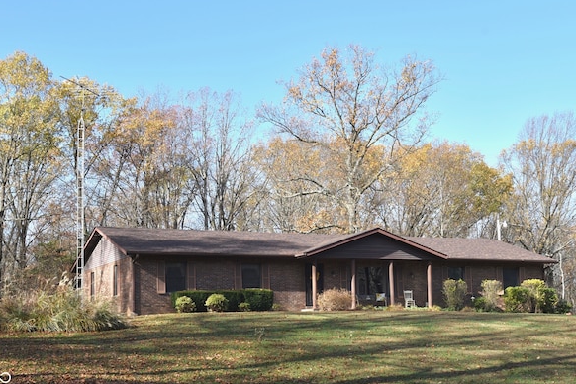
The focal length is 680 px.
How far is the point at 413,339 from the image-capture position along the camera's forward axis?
57.2 feet

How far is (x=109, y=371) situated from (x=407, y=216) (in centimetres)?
4004

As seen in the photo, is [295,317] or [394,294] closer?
[295,317]

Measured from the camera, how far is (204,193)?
45.9 meters

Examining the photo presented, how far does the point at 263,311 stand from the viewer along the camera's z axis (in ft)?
90.0

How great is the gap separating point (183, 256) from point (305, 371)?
51.7 ft

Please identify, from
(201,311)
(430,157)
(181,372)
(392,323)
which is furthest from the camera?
(430,157)

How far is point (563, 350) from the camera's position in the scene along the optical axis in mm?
16367

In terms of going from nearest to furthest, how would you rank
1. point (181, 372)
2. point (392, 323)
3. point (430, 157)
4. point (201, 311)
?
point (181, 372)
point (392, 323)
point (201, 311)
point (430, 157)

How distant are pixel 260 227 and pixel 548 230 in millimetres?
21078

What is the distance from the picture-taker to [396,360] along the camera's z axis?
14.4m

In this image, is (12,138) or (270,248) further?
(12,138)

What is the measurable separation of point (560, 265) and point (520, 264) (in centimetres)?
2226

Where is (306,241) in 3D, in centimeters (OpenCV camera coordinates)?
(88, 240, 3249)

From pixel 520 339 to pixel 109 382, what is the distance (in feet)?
37.5

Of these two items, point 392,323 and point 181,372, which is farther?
point 392,323

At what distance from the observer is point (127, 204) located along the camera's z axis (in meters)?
44.3

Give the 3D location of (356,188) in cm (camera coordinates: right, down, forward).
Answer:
(400, -20, 3923)

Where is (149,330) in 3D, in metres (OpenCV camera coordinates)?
(-3.85, 3.85, 18.90)

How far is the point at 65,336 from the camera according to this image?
56.8ft

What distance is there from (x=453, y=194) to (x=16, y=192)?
29.5 m

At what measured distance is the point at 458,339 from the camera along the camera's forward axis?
57.8ft

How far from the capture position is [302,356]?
47.5ft
